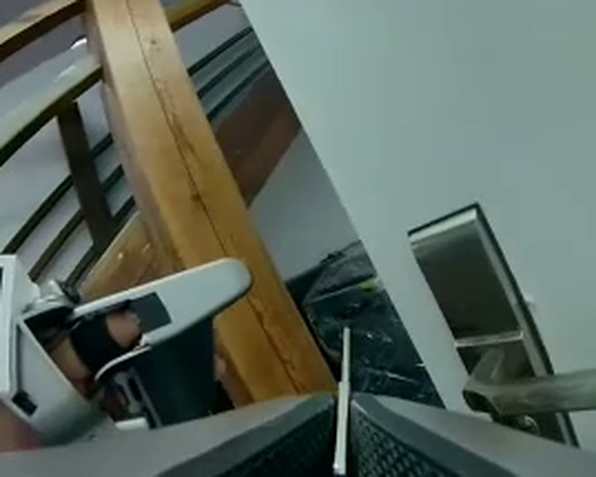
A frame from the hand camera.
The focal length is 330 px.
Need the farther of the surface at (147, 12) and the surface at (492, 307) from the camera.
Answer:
The surface at (147, 12).
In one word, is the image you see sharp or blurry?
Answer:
Blurry
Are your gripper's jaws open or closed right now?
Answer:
The two dark jaws at the bottom look closed or nearly closed, with a thin pale strip showing between them.
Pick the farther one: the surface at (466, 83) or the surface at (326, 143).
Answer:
The surface at (326, 143).
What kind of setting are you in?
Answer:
You are indoors by a pale door with a metal handle, near a wooden post and railings.
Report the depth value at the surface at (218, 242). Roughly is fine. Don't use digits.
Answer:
Fifty-eight centimetres.
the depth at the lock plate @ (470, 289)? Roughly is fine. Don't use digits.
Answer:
Twenty-four centimetres.
